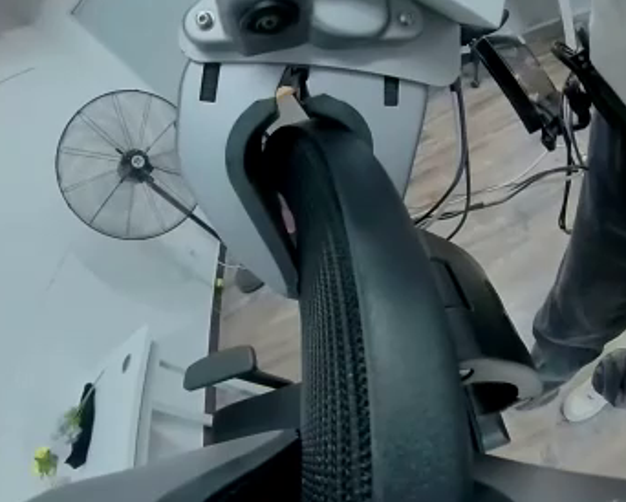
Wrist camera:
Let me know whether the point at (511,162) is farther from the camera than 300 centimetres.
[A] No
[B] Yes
A
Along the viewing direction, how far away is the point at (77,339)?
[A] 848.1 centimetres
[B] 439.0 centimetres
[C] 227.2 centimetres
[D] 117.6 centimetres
D
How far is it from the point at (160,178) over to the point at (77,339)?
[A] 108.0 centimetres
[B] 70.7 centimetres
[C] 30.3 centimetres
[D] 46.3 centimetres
A
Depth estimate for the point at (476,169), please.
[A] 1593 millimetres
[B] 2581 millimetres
A
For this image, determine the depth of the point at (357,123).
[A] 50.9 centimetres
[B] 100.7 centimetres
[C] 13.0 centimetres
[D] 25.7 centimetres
C
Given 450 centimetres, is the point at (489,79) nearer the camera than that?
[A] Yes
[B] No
A
